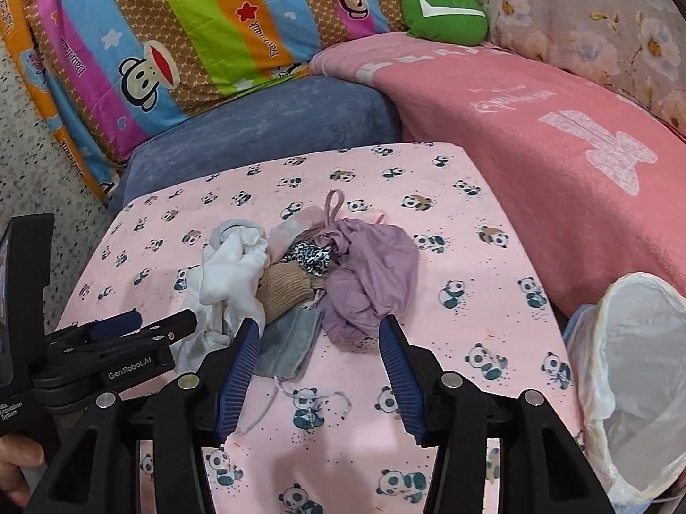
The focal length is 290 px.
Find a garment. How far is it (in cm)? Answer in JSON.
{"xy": [373, 281], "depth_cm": 21.4}
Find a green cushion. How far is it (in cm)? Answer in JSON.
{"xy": [430, 19], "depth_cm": 77.8}
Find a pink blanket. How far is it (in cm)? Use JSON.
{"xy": [525, 121], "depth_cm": 34.5}
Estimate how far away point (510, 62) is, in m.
0.60
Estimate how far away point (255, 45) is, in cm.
73.5
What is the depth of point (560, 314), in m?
0.36
